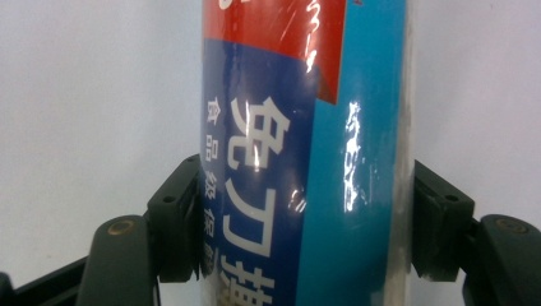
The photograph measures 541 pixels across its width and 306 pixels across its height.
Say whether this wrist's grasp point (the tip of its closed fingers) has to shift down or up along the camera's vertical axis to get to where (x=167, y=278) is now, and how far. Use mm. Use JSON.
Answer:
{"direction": "down", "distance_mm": 27}

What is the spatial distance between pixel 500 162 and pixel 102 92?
6.64 inches

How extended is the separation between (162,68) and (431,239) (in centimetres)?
10.7

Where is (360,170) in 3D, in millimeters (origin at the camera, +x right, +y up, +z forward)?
(19, -4, 60)

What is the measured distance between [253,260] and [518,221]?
2.52 inches

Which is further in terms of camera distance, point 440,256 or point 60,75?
point 60,75

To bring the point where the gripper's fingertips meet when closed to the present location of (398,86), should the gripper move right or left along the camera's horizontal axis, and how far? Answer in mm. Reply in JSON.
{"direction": "right", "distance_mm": 18}

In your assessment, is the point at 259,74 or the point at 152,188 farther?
the point at 152,188

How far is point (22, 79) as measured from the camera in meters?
0.103

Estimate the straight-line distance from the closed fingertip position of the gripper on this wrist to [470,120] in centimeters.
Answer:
8.0

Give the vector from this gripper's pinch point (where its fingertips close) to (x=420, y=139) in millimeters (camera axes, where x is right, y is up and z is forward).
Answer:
(54, 13, 4)

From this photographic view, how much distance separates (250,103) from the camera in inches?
2.40

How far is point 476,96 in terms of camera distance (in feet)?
0.391

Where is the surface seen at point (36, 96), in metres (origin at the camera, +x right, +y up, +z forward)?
(-0.088, 0.021, 0.103)

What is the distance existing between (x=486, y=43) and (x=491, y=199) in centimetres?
6.8

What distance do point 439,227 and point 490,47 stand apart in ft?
0.319

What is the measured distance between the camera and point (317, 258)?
6.1cm

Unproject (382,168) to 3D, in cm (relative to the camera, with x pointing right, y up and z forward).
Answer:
(2.5, -0.3, 6.1)

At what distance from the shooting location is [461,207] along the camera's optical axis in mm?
68

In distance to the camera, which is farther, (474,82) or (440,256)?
(474,82)

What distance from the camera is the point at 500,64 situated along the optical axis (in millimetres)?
120

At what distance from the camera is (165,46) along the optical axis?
10.7cm

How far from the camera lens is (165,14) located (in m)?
0.107

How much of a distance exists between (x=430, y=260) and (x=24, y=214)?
0.455 feet

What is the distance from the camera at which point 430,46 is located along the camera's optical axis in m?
0.117
